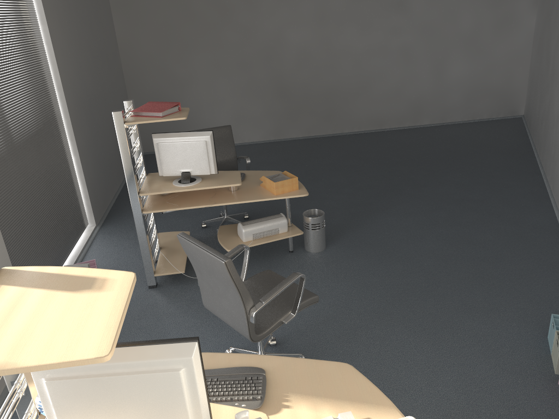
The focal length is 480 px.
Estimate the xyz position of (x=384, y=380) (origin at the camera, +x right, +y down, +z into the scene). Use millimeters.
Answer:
(661, 1076, 3044)

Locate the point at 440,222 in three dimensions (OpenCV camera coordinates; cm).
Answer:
(169, 13, 508)

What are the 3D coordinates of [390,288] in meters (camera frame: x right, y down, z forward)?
(0.91, 0.65, 4.00)

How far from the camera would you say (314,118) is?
27.9ft

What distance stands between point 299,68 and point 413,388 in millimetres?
6257

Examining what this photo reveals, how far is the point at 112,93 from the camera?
22.9 feet

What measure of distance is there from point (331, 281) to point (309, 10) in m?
5.30

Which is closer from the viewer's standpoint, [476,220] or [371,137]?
[476,220]

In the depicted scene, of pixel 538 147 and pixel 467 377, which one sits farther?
pixel 538 147

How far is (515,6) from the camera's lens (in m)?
8.15

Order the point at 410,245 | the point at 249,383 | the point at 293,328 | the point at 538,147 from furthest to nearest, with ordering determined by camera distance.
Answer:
the point at 538,147
the point at 410,245
the point at 293,328
the point at 249,383

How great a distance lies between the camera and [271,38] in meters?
7.92

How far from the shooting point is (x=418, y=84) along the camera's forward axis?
848 cm

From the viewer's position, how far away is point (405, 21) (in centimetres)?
805

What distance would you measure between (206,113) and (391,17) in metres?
3.47

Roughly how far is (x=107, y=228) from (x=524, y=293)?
430cm

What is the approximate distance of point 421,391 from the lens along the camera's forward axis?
9.63 feet

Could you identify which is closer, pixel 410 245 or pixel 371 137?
pixel 410 245

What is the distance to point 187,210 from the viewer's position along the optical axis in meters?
5.89

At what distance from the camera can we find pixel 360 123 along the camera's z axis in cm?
863

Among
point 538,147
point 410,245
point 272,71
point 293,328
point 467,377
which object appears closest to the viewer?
point 467,377

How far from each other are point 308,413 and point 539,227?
3853 mm

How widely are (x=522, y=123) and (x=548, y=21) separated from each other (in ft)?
6.74
